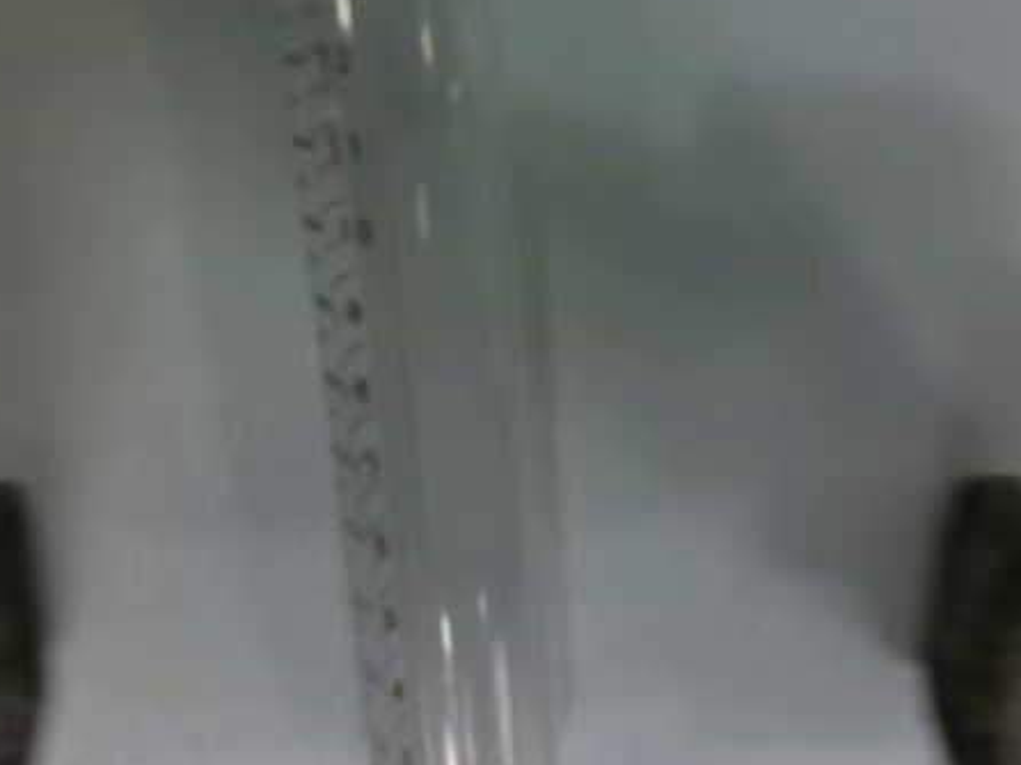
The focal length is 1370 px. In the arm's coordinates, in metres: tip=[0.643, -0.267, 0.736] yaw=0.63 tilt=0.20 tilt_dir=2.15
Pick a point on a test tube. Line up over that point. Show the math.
Test tube: pixel (417, 246)
Spot straight below the gripper: (483, 539)
Error right in the picture ≈ -0.006 m
Error up in the picture ≈ 0.027 m
Picture right, in the arm's axes = (cos(yaw), sin(yaw)) = (cos(0.63), sin(0.63)) = (0.808, 0.589)
Picture up, in the arm's axes = (-sin(yaw), cos(yaw)) = (-0.589, 0.808)
Move = error right * picture right + error up * picture up = -0.006 * (0.808, 0.589) + 0.027 * (-0.589, 0.808) = (-0.021, 0.018) m
Goal = tip + move = (0.643, -0.267) + (-0.021, 0.018) = (0.622, -0.249) m
Length of the move = sqrt((-0.021)^2 + 0.018^2) = 0.028 m
Lined up to begin with (within 0.02 m)? 0.028 >= 0.02, so no
